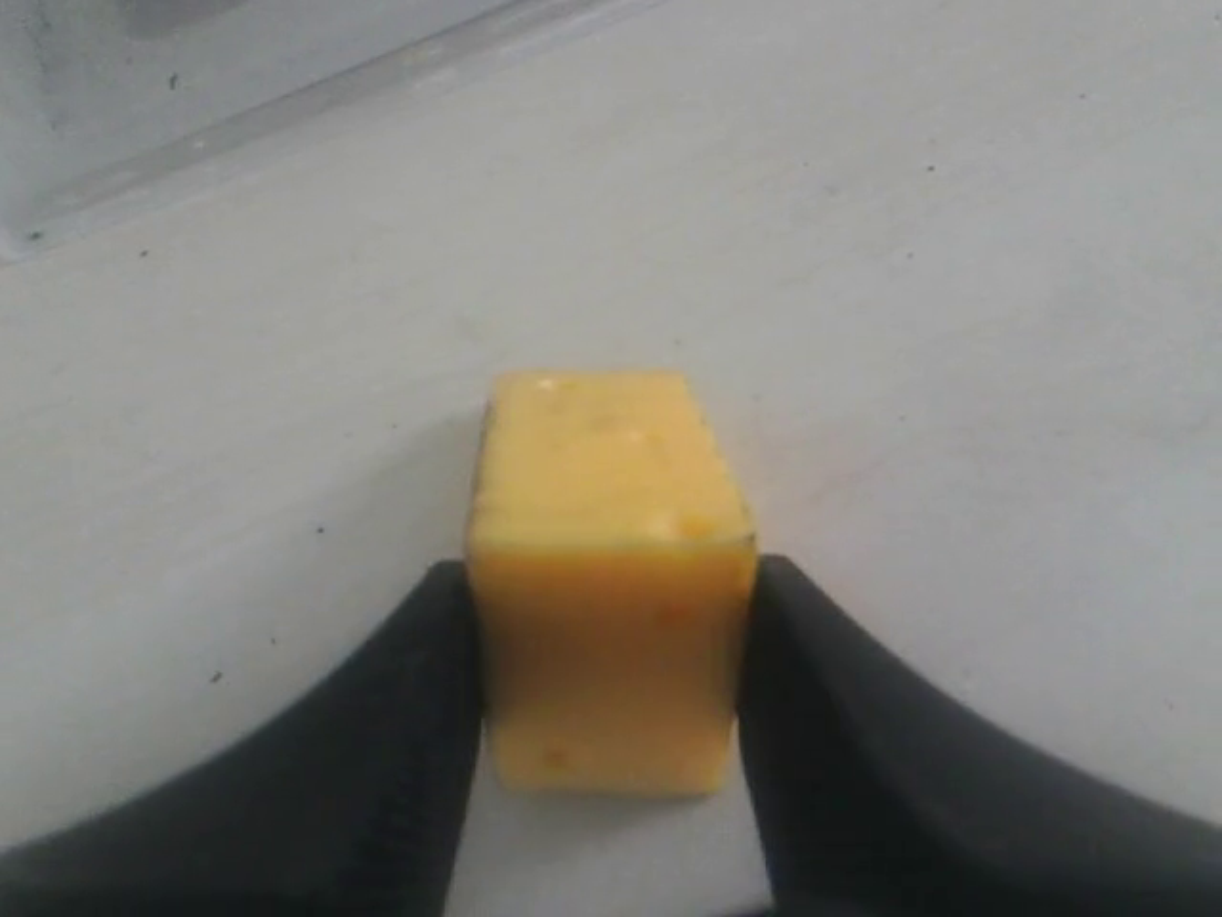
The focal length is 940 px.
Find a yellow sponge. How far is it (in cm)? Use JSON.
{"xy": [606, 574], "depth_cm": 10.7}
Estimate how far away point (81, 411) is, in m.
0.188
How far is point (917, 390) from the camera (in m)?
0.166
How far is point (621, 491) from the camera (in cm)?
11.6
